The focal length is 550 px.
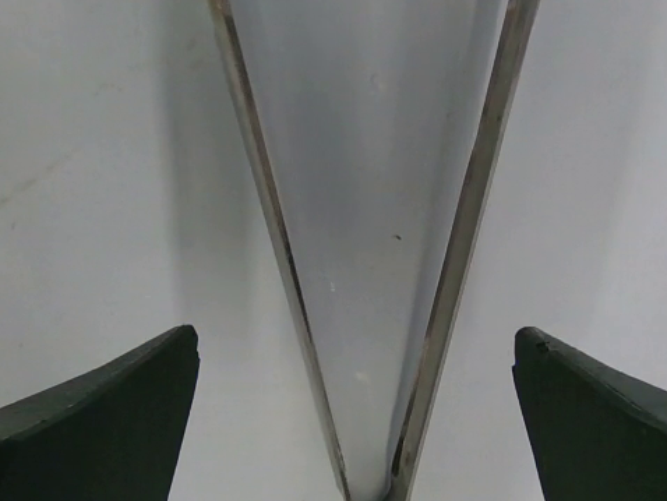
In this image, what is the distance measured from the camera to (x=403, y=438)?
0.686ft

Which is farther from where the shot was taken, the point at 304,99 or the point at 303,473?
the point at 303,473

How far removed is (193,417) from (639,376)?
0.175 metres

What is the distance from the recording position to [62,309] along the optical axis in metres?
0.182

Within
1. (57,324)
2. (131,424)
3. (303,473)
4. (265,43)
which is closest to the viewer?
(131,424)

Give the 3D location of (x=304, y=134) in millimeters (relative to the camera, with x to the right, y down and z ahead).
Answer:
(-9, -36, 171)

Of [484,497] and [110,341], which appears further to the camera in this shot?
[484,497]

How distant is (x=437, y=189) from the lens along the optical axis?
179mm

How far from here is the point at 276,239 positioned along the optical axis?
180 millimetres

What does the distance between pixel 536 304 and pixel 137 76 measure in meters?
0.153

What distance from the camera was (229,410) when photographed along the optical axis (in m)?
0.199

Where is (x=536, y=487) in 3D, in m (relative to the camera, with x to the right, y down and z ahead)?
(0.087, 0.102, 0.225)

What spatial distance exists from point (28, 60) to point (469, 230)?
0.143 meters

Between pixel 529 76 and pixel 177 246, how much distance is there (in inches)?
4.88

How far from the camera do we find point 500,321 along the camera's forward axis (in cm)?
19.7

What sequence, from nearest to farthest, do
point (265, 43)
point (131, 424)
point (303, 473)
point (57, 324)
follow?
point (131, 424) < point (265, 43) < point (57, 324) < point (303, 473)

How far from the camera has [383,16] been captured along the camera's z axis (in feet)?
0.530

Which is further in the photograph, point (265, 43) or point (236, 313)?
point (236, 313)

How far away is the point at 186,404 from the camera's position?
5.49 inches

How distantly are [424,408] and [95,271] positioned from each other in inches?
4.97

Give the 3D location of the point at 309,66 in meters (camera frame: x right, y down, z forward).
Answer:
(-0.007, -0.054, 0.164)

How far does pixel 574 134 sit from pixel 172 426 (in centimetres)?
15.0

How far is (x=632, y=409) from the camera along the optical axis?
0.275 feet
